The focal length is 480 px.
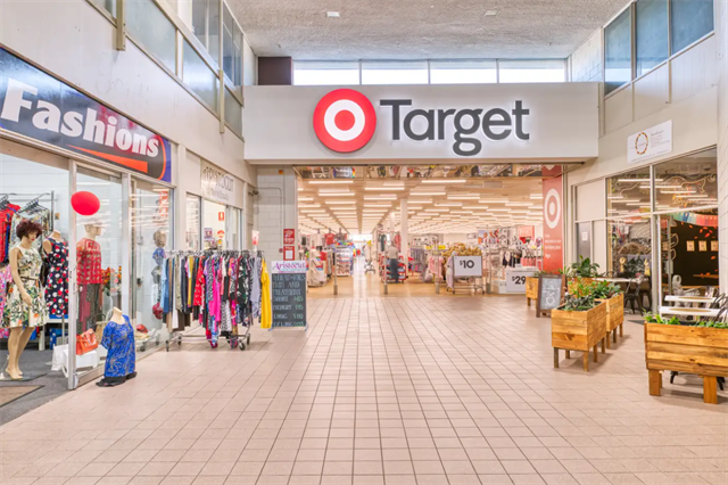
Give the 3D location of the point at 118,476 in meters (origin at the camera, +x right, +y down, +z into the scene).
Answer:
(-1.52, 1.45, 2.96)

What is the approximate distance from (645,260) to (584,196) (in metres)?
2.76

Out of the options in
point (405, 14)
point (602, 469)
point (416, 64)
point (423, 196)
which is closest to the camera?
point (602, 469)

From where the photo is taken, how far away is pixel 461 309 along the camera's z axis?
11.0 m

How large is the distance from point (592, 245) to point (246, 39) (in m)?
9.59

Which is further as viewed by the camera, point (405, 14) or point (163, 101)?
point (405, 14)

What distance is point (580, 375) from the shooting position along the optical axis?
5266mm

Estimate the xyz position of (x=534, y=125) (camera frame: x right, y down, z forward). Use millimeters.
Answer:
(3937, -2699, 11062)

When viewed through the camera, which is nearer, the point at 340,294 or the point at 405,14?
the point at 405,14

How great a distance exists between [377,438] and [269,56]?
445 inches

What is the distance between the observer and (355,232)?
58719mm

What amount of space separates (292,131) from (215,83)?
2.33m

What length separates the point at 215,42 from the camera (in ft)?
30.2

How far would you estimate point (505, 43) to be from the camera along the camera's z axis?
38.8 ft

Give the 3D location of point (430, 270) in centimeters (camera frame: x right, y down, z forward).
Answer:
(259, 109, 1861)

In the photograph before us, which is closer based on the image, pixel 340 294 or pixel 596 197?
pixel 596 197

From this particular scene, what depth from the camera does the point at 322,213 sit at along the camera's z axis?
27.2m

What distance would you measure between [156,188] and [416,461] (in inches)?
213

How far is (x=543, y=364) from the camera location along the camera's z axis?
5.74m

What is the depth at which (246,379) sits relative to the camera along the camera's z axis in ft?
17.0

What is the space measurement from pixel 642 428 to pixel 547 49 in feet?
36.1

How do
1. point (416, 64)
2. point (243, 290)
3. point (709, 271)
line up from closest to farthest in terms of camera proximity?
point (243, 290) → point (709, 271) → point (416, 64)

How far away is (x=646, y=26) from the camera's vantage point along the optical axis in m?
9.32
